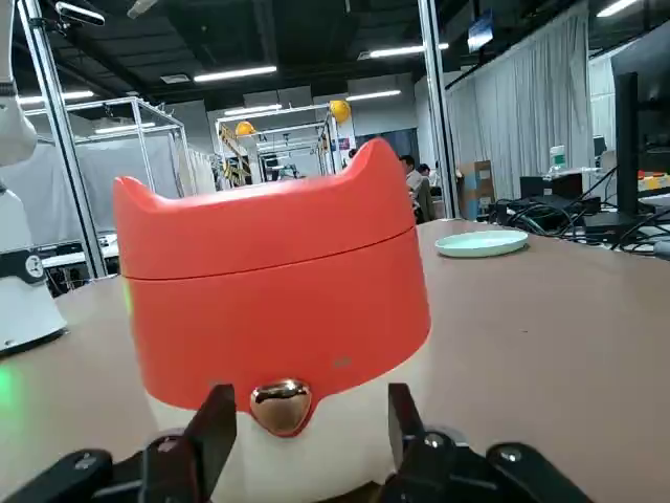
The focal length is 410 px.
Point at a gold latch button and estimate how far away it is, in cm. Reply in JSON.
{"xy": [282, 403], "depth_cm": 17.5}
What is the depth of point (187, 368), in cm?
18.4
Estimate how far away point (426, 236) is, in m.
1.107
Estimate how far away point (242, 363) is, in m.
0.178
